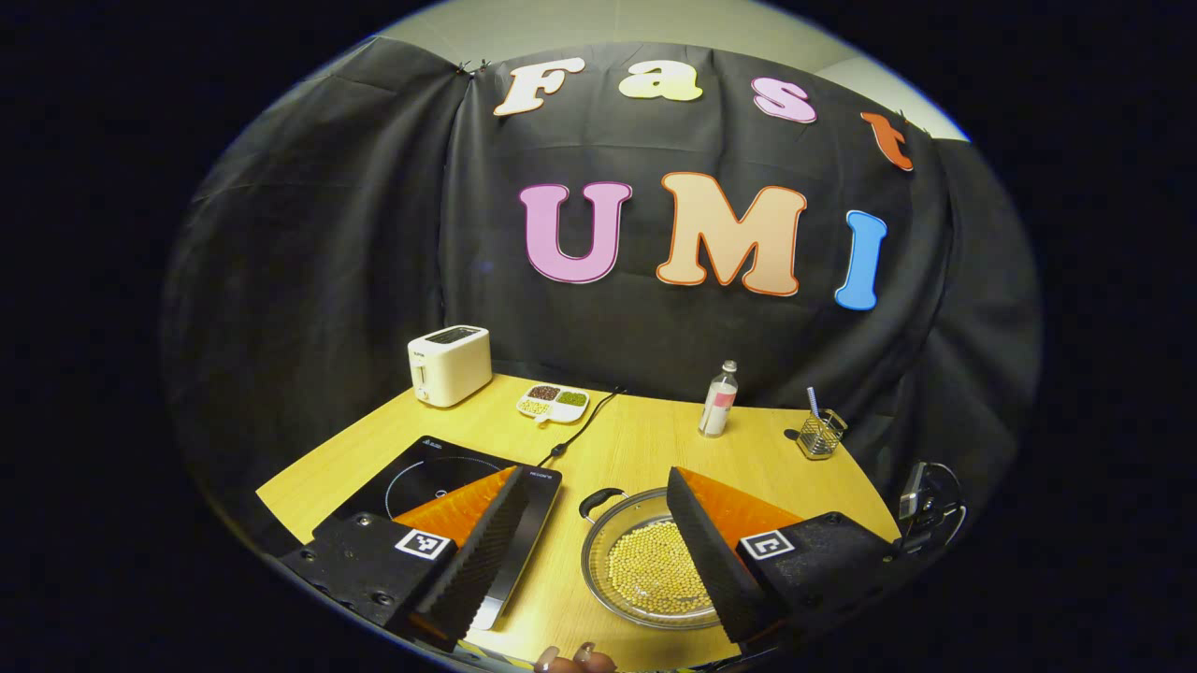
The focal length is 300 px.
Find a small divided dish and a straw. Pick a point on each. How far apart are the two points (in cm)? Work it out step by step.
Small divided dish: at (554, 402), depth ≈ 65.6 cm
Straw: at (814, 402), depth ≈ 50.4 cm
Offset across the image ≈ 55.6 cm
Depth offset = 65.6 − 50.4 = 15.2 cm
Total distance = √(offset across the image² + depth offset²) = √(55.6² + 15.2²) = 57.6 cm
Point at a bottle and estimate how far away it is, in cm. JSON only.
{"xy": [718, 409], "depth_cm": 56.2}
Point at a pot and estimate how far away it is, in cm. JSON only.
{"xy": [596, 561], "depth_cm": 24.7}
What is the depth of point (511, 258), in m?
0.77
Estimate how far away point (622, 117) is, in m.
0.54
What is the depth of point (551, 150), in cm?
62.8
